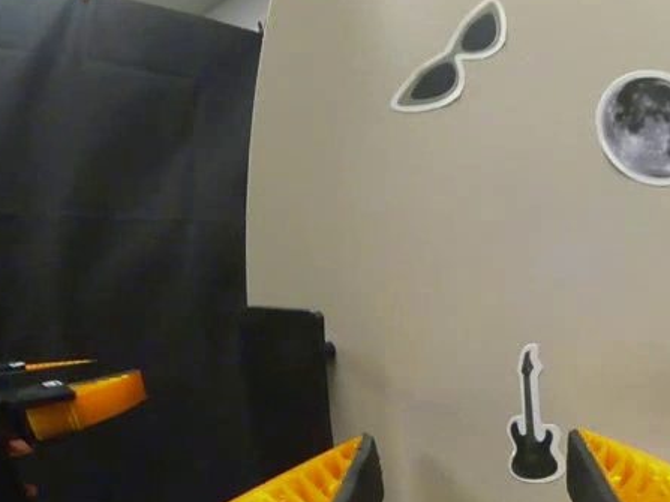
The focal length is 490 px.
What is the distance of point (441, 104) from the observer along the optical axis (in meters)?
0.155

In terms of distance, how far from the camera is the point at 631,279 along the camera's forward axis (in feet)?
0.381

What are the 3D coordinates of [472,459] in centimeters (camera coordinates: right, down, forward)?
(4.3, 8.3, 14.7)

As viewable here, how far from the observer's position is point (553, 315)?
131 mm

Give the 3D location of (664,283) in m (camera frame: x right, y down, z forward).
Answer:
(0.090, 0.012, 0.110)

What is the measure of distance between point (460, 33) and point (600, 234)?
94 mm

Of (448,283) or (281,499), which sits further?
(448,283)

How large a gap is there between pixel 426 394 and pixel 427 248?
0.058 meters

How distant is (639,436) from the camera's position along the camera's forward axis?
0.112 m

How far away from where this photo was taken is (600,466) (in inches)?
3.88

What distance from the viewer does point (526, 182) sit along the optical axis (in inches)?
5.37

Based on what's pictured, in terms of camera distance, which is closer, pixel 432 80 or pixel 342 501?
pixel 342 501

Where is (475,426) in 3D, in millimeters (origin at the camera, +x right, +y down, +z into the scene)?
(44, 67, 146)

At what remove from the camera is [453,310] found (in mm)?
151

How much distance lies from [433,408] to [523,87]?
4.98 inches

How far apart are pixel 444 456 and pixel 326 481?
0.054 metres

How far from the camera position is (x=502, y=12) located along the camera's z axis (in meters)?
0.140

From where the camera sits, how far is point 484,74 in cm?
14.5

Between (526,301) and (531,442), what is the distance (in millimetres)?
54

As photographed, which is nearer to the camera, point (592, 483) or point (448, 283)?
point (592, 483)

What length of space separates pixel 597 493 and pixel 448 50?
165 millimetres
